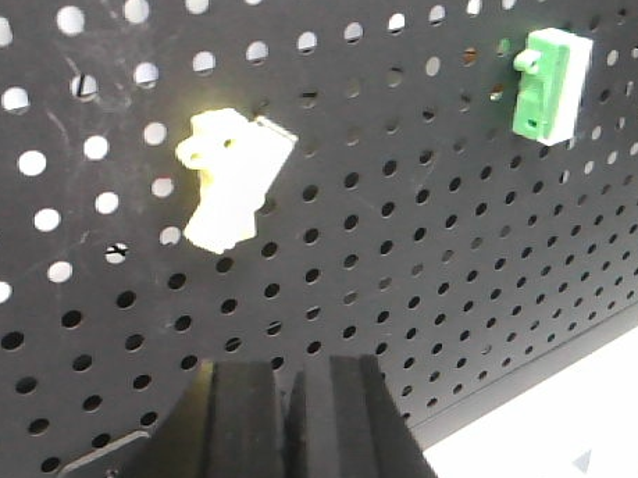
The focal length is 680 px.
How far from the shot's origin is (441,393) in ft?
1.04

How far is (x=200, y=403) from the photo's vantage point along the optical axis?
9.3 centimetres

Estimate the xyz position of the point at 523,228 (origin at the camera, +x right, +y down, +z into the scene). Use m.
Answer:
(0.086, -0.004, 0.294)

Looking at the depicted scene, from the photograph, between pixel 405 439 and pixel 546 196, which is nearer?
pixel 405 439

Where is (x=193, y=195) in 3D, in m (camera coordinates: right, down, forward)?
(-0.036, -0.013, 0.197)

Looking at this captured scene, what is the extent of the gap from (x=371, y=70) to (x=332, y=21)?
0.02 m

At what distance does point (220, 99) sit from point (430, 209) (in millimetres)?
99

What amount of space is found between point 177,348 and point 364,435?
139 mm

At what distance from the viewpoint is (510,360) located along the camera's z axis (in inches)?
13.33

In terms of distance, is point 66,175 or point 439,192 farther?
point 439,192

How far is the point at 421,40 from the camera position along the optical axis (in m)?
0.22

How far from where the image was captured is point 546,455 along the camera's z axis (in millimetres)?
333

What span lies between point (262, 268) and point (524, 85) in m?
0.12

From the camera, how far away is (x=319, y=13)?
194mm

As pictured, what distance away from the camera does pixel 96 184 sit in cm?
18.0

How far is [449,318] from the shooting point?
29.3 cm

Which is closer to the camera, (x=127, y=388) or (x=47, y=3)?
(x=47, y=3)

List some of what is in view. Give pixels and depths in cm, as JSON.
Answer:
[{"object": "tiny pale yellow-white toggle lever", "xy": [231, 178], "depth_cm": 18.5}, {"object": "white-and-green toggle", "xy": [549, 85], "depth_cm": 24.1}]
